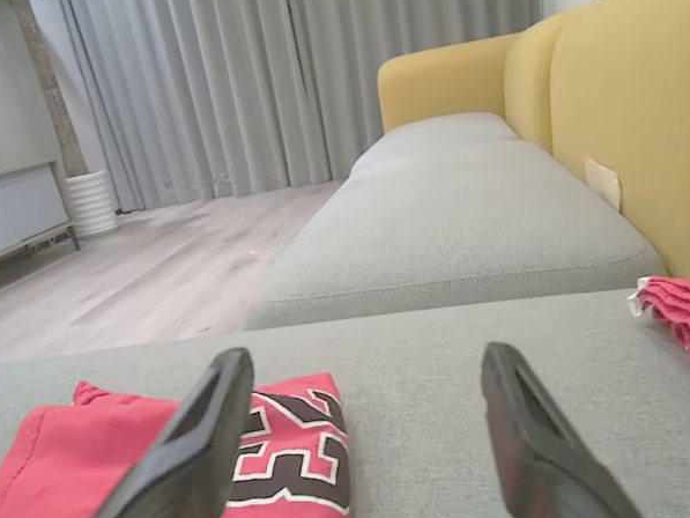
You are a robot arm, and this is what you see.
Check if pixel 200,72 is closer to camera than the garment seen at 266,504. No.
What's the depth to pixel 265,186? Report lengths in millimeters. 4150 mm.
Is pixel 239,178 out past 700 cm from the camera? No.
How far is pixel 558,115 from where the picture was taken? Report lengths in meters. 1.502 m.
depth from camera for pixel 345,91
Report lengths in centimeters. 388.3 cm.
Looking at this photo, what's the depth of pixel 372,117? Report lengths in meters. 3.902 m.
